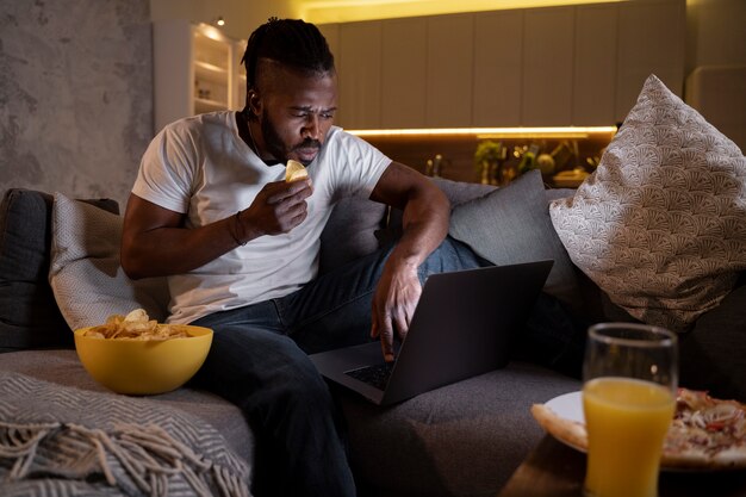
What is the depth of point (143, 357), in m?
1.21
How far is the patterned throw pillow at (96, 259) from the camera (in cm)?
175.3
